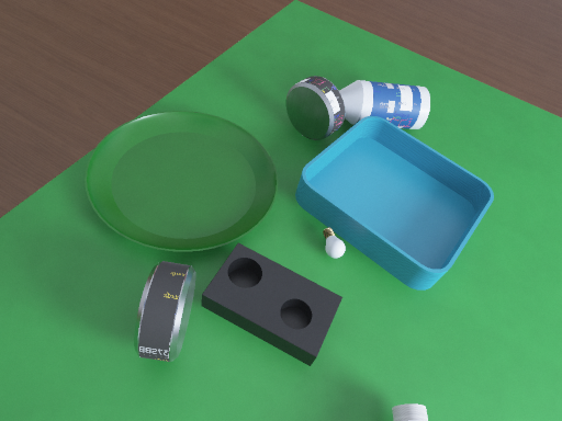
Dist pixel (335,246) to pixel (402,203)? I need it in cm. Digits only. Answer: 14.3
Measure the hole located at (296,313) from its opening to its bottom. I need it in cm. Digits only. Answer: 1.9
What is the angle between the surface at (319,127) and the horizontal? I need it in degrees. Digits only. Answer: 90
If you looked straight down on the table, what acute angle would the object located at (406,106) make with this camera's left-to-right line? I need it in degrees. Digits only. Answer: 5
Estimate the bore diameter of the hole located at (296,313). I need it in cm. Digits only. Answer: 3.2
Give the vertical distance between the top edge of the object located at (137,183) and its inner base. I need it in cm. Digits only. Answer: 1.5
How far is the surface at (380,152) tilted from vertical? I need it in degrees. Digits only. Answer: 90
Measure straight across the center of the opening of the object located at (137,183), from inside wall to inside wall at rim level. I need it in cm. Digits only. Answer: 22.4
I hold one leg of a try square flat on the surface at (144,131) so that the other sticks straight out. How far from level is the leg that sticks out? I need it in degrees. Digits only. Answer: 63
